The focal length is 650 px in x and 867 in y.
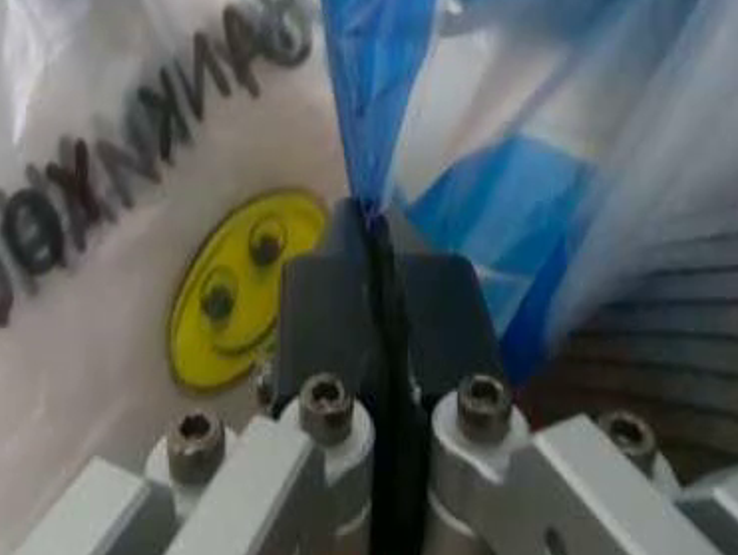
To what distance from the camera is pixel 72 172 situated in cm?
29.0

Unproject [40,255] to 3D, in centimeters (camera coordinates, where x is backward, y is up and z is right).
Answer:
(-27.8, 0.7, -14.8)

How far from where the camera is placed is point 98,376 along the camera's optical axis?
297 millimetres

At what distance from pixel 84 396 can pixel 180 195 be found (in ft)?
0.294

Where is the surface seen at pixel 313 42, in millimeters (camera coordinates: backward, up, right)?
(-343, 95, -30)

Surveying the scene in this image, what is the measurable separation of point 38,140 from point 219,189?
0.096 m

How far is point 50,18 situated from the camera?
280 mm

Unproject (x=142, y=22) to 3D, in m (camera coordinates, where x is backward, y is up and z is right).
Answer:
(-0.308, 0.095, -0.113)

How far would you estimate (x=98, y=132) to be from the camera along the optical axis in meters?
0.298

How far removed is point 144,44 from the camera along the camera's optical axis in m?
0.310

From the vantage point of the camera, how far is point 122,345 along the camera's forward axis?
0.307 meters

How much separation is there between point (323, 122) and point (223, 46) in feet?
0.204

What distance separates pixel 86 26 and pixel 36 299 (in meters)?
0.099

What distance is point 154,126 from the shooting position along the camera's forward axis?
318 mm

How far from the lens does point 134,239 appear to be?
313 mm

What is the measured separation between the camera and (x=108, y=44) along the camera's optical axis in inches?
11.77

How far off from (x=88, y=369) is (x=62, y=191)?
0.063 m
